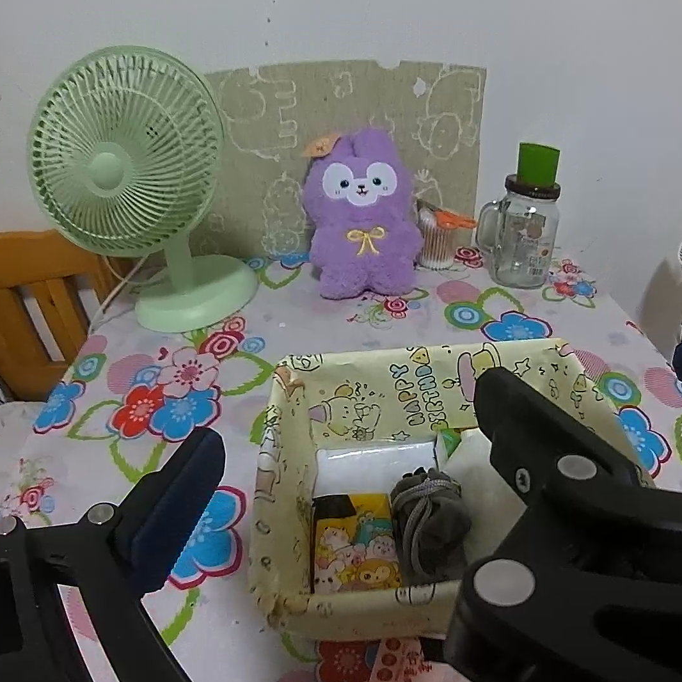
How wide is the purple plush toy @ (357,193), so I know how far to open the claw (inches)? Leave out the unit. 4.6
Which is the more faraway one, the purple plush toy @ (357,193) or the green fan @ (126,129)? purple plush toy
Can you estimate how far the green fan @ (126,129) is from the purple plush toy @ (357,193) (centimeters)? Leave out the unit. 27.0
